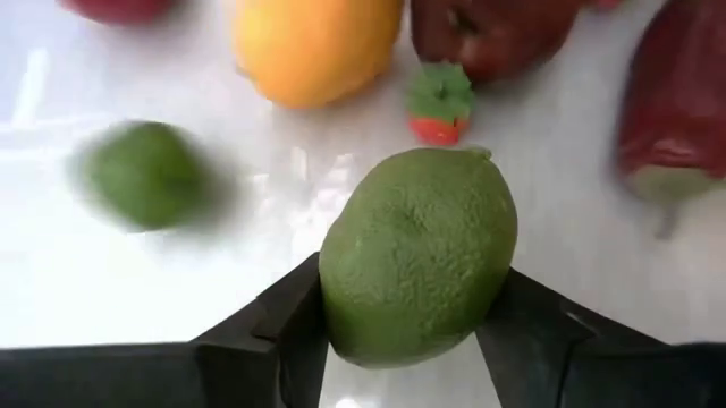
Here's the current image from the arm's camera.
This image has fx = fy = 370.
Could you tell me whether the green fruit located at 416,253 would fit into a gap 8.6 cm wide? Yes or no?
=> Yes
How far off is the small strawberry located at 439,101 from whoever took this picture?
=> I'd estimate 15.2 cm.
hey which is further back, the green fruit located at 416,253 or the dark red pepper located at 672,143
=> The dark red pepper sits farther back.
